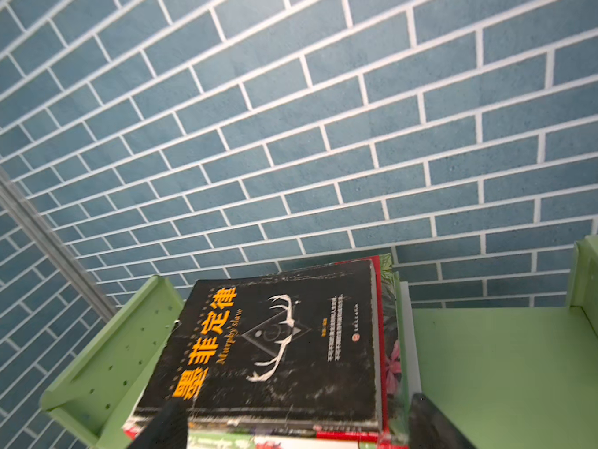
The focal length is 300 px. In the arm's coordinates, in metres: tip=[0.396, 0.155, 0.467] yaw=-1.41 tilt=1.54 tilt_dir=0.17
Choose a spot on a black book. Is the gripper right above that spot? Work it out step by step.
Black book: at (268, 361)
Spot straight below the gripper: below the picture
Offset right in the picture ≈ -0.055 m
Offset up in the picture ≈ 0.120 m
Picture right, in the arm's axes = (cos(yaw), sin(yaw)) = (cos(-1.41), sin(-1.41)) = (0.160, -0.987)
Picture up, in the arm's axes = (-sin(yaw), cos(yaw)) = (0.987, 0.160)
Move = offset right * picture right + offset up * picture up = -0.055 * (0.160, -0.987) + 0.120 * (0.987, 0.160) = (0.110, 0.073) m
Target = tip + move = (0.396, 0.155) + (0.110, 0.073) = (0.506, 0.228) m
Distance to move = sqrt(0.110^2 + 0.073^2) = 0.132 m
Lined up (within 0.02 m)? 0.132 >= 0.02, so no
